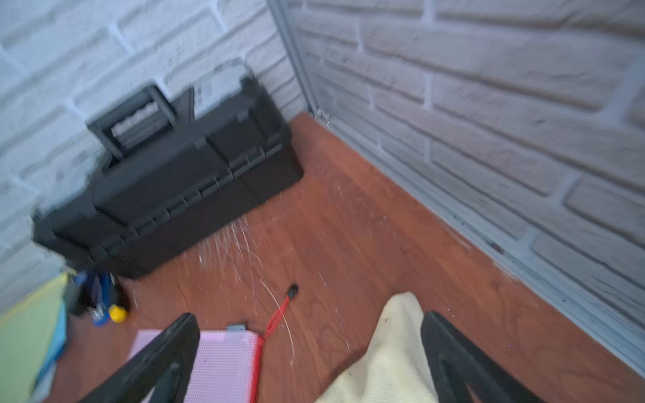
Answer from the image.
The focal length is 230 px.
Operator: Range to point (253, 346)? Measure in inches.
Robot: 11.6 inches
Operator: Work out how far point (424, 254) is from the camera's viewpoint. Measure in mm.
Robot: 283 millimeters
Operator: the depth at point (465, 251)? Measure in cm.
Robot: 26.9 centimeters
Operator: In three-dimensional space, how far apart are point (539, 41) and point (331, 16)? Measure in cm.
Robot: 27.0 centimeters
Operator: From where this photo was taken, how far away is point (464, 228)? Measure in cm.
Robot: 29.0 centimeters
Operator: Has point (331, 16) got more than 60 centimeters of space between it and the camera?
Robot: no
